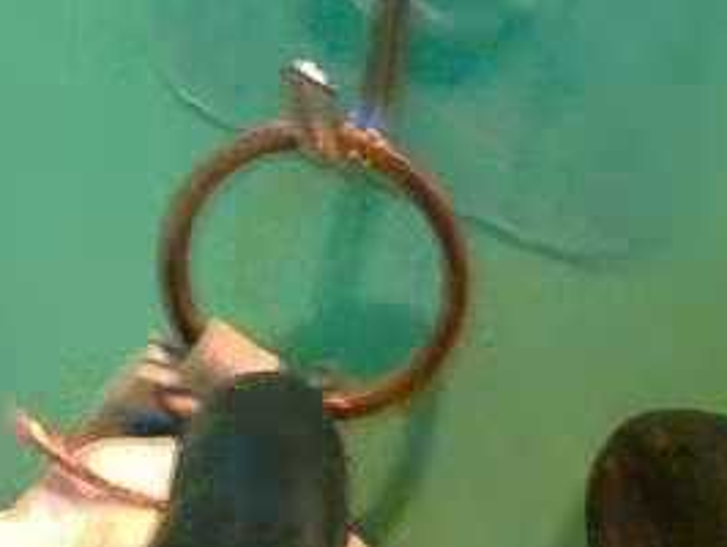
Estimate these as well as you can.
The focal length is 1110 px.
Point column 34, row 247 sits 12.8 cm from the camera.
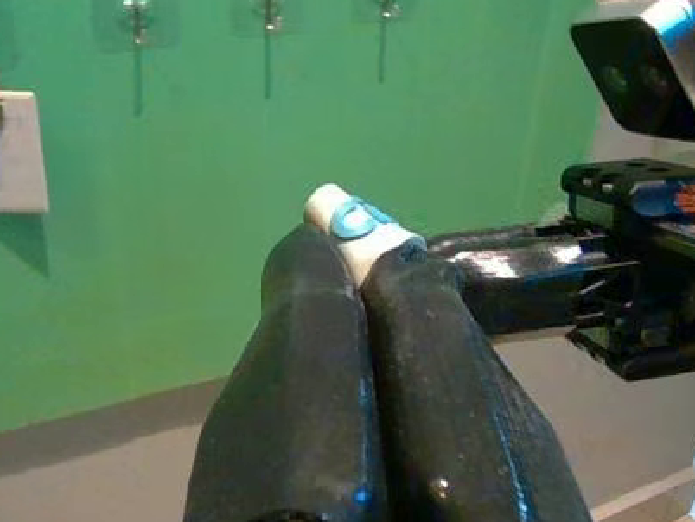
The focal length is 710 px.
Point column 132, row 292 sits 51.7 cm from the camera.
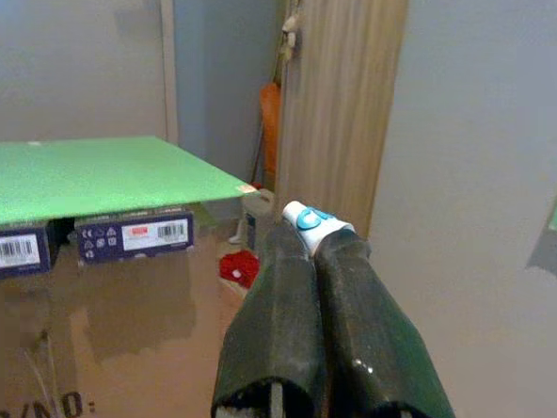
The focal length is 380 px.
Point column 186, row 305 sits 56.2 cm from the camera.
